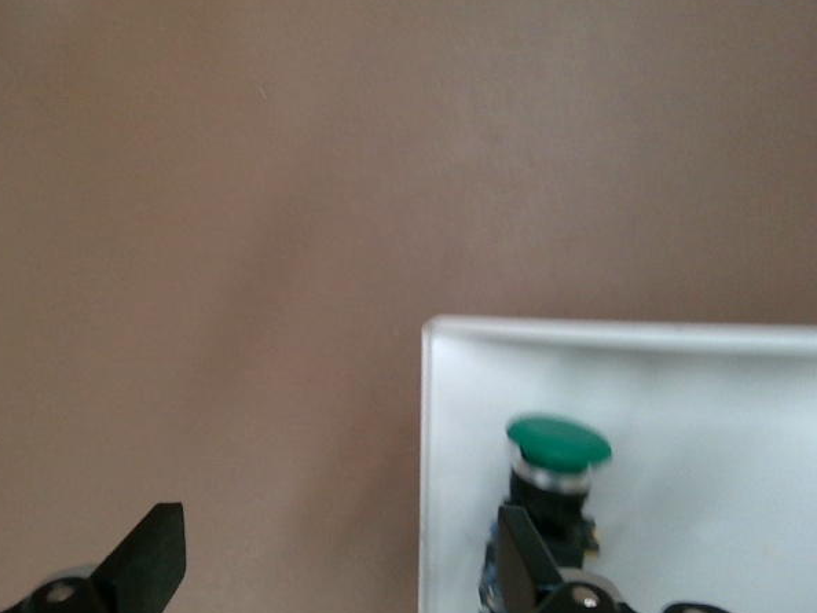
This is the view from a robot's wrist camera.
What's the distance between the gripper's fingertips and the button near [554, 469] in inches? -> 3.5 inches
